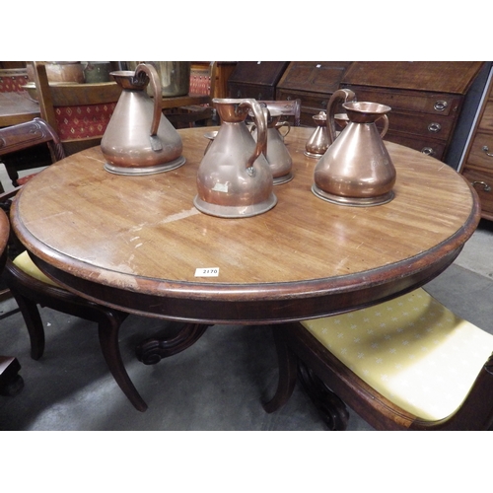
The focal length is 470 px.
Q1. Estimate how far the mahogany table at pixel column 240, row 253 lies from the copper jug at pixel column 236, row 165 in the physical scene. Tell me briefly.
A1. About 24.7cm apart.

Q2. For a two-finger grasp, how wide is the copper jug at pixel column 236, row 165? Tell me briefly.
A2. Somewhere near 17.6cm.

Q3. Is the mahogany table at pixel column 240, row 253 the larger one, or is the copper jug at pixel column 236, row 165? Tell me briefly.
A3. Looks like the mahogany table.

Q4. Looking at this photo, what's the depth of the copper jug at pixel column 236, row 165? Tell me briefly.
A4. The camera is 119.0cm from the copper jug at pixel column 236, row 165.

